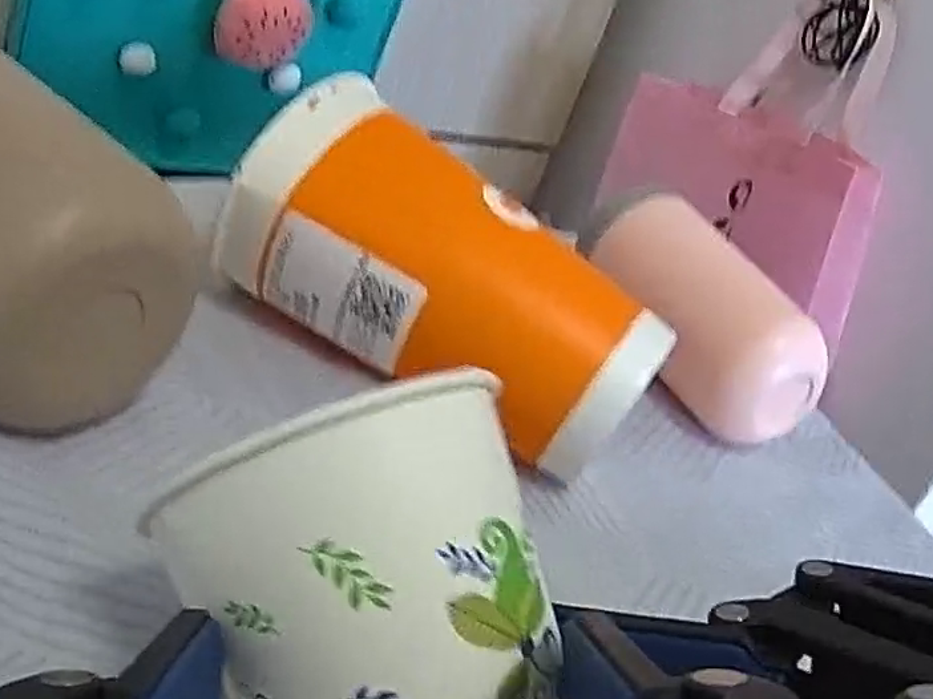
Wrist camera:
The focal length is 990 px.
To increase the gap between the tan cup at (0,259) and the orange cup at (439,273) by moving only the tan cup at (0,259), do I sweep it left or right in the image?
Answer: left
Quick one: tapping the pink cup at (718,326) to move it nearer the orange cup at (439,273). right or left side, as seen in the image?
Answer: right
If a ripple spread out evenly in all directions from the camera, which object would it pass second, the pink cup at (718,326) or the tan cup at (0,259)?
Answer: the pink cup
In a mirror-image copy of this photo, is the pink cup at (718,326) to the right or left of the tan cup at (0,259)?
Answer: left
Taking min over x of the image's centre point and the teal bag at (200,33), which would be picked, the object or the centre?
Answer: the object
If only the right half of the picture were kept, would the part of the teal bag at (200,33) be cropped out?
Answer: yes
